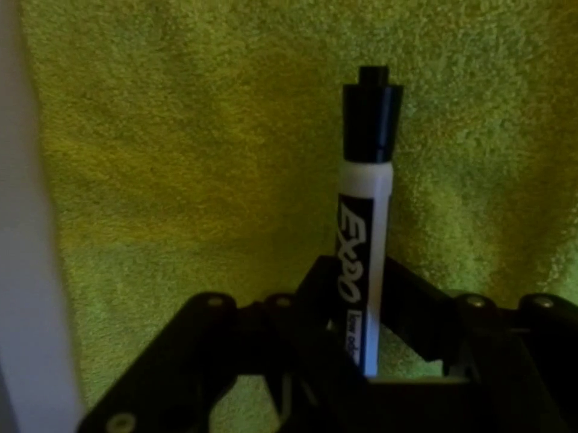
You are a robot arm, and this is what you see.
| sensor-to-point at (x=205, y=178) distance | 18.2 centimeters |
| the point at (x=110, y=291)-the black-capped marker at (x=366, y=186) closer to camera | the black-capped marker at (x=366, y=186) |
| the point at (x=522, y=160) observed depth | 14.9 centimeters |
